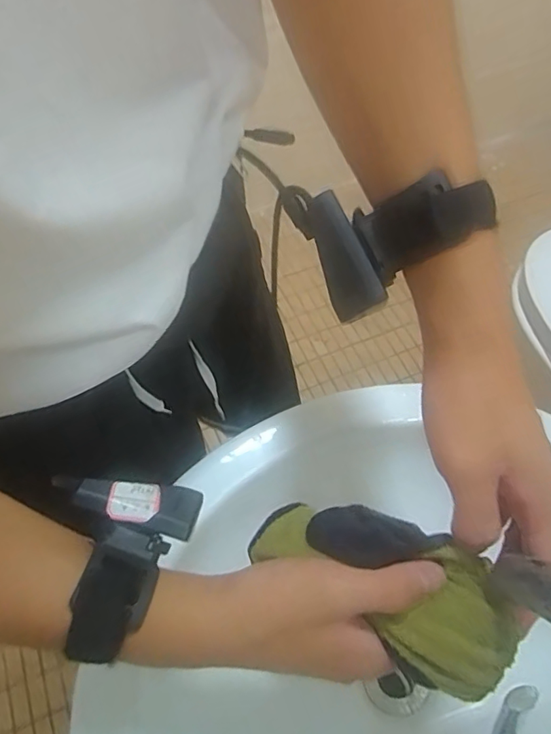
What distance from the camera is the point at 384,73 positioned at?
0.242 m

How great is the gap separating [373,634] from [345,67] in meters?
0.284

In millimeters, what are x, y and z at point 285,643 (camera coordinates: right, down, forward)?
(5, 138, 262)

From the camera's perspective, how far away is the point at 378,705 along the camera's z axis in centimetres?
46.1

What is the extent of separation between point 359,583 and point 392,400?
243 mm

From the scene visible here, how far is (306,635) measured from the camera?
26.0cm

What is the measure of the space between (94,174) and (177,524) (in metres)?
0.188

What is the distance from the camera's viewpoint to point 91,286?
0.951ft

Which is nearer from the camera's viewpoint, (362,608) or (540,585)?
(540,585)

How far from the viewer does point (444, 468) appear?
0.264m

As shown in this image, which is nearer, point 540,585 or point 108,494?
point 540,585

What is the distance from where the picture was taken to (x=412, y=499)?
0.516m

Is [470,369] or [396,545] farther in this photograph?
[396,545]

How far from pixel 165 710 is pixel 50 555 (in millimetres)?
202

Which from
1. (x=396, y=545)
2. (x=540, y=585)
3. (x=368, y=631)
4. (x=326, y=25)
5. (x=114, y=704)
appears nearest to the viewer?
(x=540, y=585)

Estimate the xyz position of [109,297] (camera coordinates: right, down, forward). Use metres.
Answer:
(-0.095, -0.040, 0.299)

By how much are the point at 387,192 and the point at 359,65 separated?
0.192ft

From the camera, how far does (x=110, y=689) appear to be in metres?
0.367

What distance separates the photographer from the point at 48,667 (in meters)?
1.052

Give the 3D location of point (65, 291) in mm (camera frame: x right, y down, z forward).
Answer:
(-114, -41, 284)

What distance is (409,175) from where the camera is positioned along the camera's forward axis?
25.2 cm

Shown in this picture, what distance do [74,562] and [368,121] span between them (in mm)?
258

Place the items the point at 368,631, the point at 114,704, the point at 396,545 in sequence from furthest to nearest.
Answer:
the point at 114,704 → the point at 396,545 → the point at 368,631
